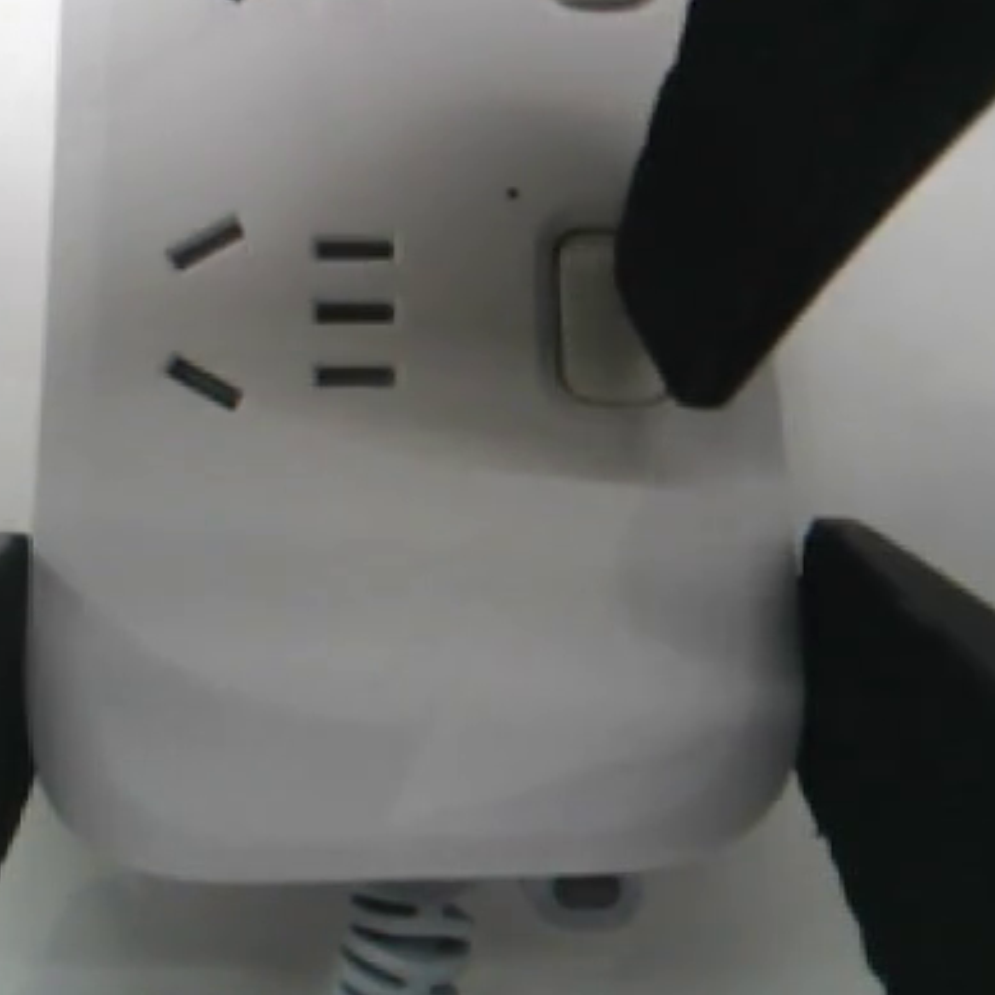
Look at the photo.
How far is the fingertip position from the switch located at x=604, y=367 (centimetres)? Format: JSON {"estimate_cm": 3}
